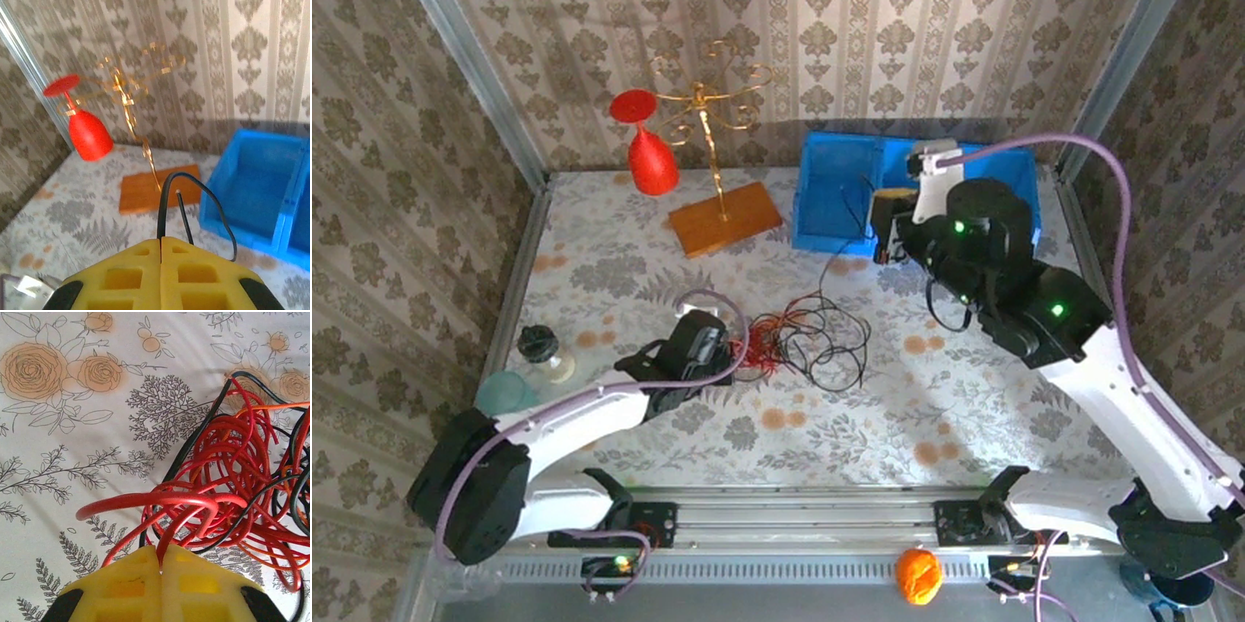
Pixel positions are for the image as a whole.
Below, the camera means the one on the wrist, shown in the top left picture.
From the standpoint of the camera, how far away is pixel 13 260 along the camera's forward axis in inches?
24.57

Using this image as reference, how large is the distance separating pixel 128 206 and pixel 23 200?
0.419 meters

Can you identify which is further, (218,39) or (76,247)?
(76,247)

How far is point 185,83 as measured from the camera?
0.623 m

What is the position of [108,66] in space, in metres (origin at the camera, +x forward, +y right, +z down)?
(0.684, -0.125, -0.239)

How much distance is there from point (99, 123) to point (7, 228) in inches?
17.33

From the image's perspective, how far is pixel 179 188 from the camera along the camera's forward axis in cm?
63.6

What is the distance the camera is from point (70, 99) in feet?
1.593

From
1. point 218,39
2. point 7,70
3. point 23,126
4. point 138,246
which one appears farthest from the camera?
point 23,126

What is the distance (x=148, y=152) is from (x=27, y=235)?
405mm

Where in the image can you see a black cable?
[163,210]

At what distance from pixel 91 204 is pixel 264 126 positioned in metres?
0.493

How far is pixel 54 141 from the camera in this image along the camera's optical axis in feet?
3.002

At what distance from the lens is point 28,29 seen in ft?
2.320

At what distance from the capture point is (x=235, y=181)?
24.21 inches

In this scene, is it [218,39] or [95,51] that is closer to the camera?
[218,39]

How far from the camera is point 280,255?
1.430 ft

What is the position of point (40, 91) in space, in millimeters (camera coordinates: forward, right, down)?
(827, -377, -207)
